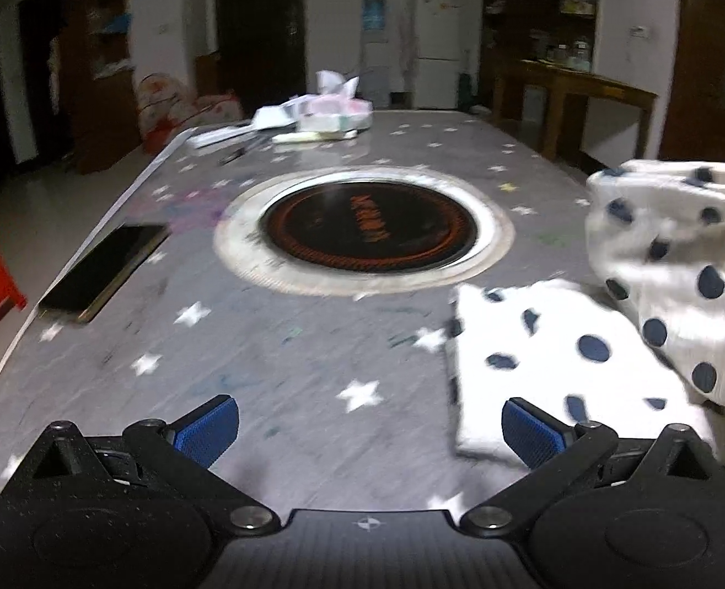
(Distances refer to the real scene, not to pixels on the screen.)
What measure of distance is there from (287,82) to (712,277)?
4.837 meters

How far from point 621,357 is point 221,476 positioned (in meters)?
0.248

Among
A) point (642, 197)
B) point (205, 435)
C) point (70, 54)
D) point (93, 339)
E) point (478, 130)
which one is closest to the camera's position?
point (205, 435)

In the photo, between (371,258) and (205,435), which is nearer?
(205,435)

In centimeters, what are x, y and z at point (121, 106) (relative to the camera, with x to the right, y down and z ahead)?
(-227.5, -177.3, 308.9)

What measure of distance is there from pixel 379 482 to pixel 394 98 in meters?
4.820

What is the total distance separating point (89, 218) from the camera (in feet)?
6.999

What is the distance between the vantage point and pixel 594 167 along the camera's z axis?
8.458 ft

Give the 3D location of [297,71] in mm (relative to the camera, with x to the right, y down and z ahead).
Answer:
(-749, -2560, 4185)

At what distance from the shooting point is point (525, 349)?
0.768 ft

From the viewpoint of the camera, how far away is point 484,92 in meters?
4.047

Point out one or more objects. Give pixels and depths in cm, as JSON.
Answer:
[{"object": "table", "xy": [313, 354], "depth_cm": 26.6}, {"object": "spotted cloth", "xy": [688, 288], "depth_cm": 20.4}]

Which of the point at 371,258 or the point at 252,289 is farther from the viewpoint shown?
the point at 371,258

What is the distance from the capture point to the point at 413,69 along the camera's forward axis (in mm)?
3927

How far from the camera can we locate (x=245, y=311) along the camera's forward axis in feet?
0.996

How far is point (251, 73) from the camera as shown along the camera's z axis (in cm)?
409.9

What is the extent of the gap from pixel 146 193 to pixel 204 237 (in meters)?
0.215

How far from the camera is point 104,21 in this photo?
8.289 feet
